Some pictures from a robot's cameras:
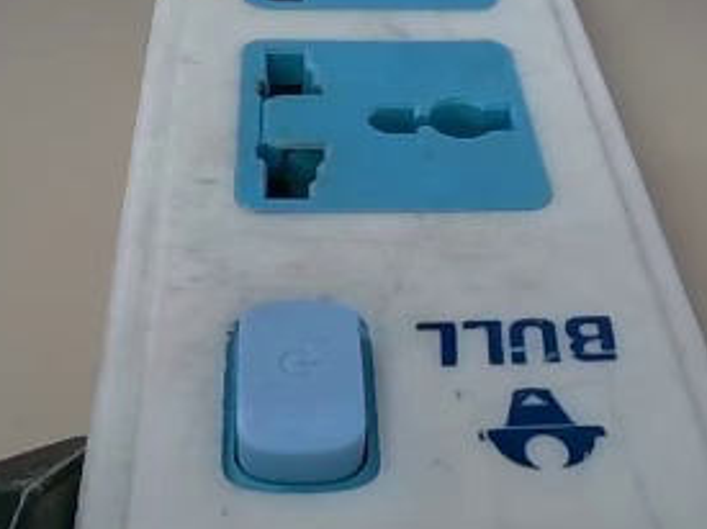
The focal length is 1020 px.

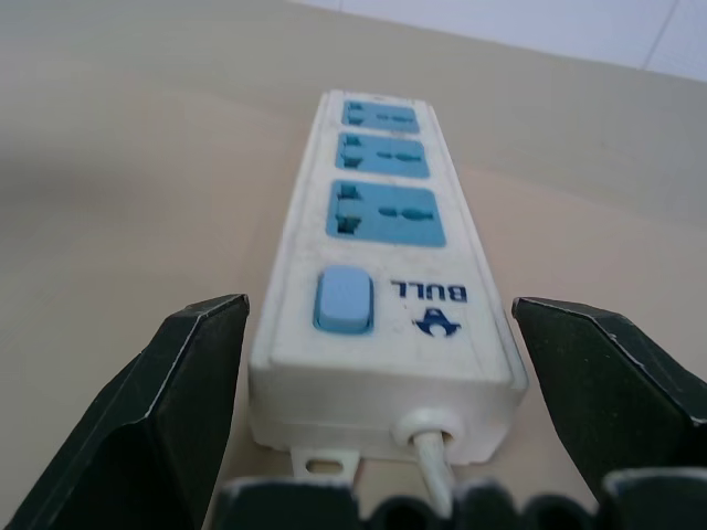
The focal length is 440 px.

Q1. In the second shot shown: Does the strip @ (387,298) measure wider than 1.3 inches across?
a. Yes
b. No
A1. a.

